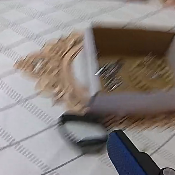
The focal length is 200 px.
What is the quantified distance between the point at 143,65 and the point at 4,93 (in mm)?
249

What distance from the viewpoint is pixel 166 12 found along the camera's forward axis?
468 mm

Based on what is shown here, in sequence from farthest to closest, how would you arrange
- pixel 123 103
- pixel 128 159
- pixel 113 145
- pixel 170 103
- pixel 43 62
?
pixel 43 62
pixel 170 103
pixel 123 103
pixel 113 145
pixel 128 159

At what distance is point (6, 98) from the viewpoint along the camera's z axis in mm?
291

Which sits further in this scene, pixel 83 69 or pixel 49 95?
pixel 83 69

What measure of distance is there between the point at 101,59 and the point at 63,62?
68 millimetres

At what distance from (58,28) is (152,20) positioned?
0.227 m

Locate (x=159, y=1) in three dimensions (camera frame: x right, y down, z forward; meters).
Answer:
(0.384, -0.397, 0.872)

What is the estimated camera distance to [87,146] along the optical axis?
9.70 inches

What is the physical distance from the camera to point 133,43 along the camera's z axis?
342 millimetres

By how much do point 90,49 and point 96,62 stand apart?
0.078 metres

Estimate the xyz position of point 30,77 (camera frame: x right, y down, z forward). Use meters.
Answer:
(-0.094, -0.017, 0.317)

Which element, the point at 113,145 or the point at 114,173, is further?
the point at 114,173

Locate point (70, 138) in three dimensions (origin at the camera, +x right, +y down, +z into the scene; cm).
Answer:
(-2.2, 7.2, 27.6)

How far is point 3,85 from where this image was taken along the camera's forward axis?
0.301 metres

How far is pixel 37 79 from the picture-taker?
0.316m

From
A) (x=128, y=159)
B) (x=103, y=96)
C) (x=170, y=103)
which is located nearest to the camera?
(x=128, y=159)

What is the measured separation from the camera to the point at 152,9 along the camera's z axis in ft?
1.523

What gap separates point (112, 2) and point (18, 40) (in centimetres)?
24.9

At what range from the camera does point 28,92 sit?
0.302m

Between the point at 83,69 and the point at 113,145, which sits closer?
the point at 113,145

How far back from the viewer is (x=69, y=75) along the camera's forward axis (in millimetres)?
330

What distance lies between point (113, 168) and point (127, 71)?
0.164m
